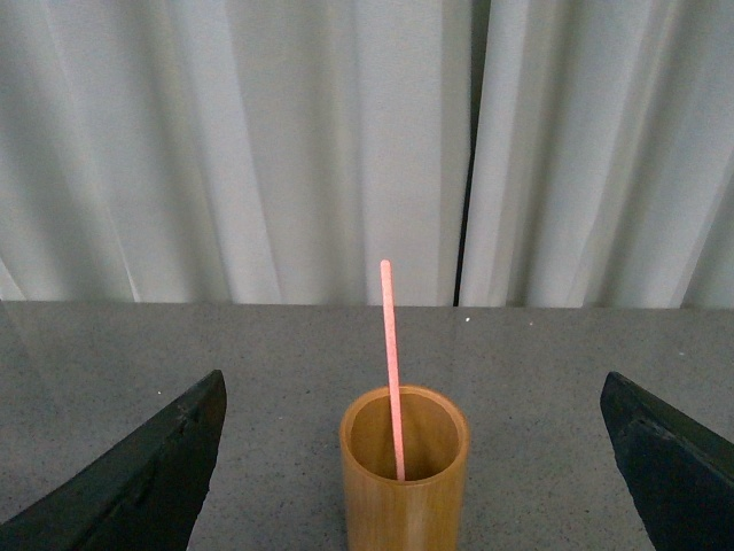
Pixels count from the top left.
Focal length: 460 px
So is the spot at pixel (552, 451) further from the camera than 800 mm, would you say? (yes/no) No
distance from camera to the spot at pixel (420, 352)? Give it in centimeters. Roughly 55.4 cm from the viewpoint.
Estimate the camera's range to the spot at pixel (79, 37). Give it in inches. Around 18.8 in.
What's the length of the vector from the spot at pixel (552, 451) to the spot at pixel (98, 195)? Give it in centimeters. Best guess: 61.6 cm.
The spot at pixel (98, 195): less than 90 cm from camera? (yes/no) Yes
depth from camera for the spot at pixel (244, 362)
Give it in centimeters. Roughly 54.3 cm from the viewpoint.
